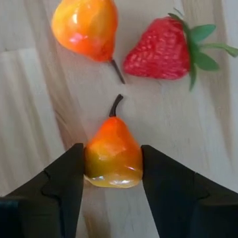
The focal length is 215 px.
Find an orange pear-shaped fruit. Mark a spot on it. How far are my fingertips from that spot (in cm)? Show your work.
Where the fingertips would meet: pixel (113, 158), depth ≈ 11.0 cm
Orange pear-shaped fruit: pixel (112, 153), depth ≈ 9.2 cm
Ahead = object depth - fingertip depth = 9.2 - 11.0 = -1.8 cm
Right of the fingertips ≈ -0.2 cm
Down from the fingertips ≈ -0.5 cm
Straight-line distance = √(ahead² + right² + down²) = √((-1.8)² + (-0.2)² + (-0.5)²) = 1.9 cm
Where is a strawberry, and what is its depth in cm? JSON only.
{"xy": [166, 48], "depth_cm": 10.2}
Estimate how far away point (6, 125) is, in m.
0.111
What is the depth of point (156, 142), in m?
0.129
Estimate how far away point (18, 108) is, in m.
0.113
